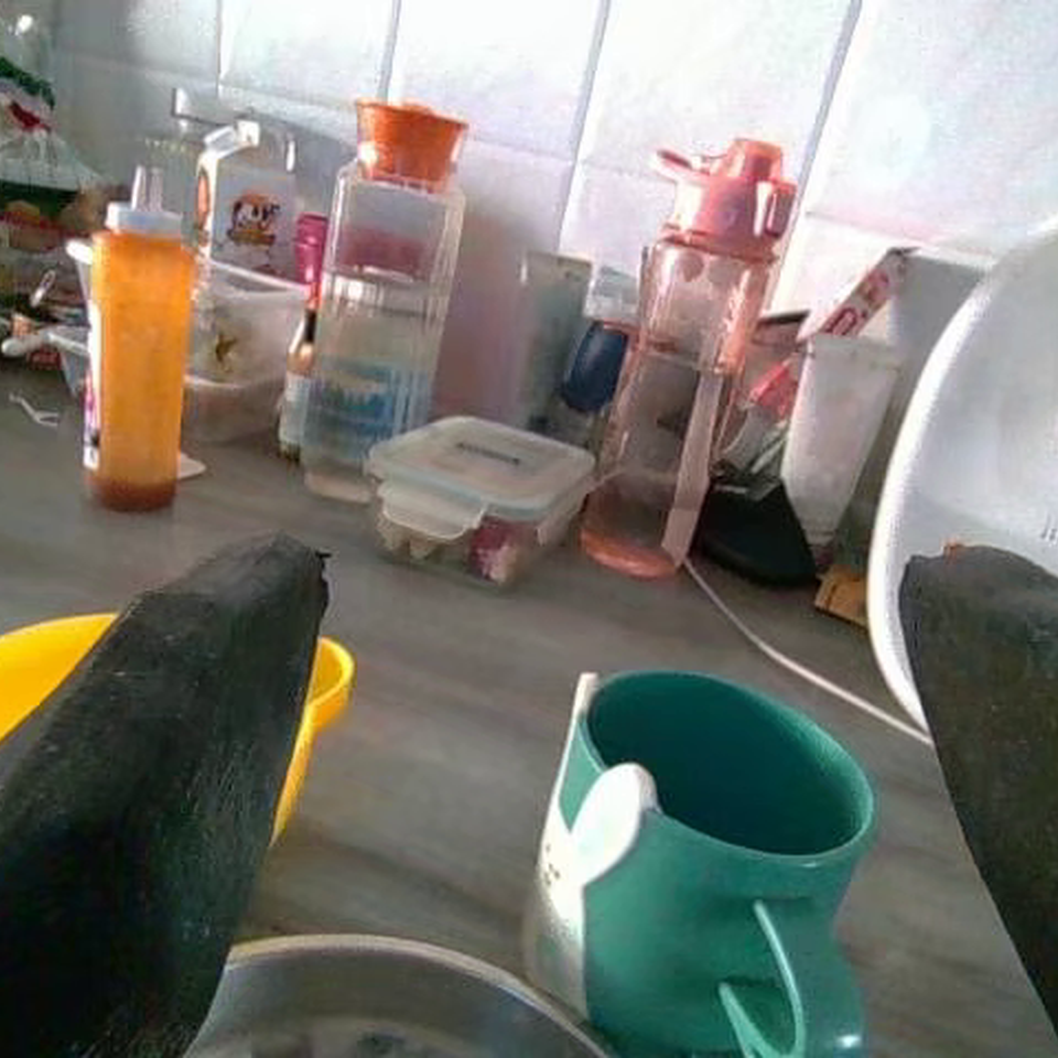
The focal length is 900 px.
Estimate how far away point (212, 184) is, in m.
0.701
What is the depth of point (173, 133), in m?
0.779
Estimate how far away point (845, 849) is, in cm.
20.5
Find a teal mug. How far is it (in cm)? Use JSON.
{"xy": [662, 915], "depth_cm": 20.7}
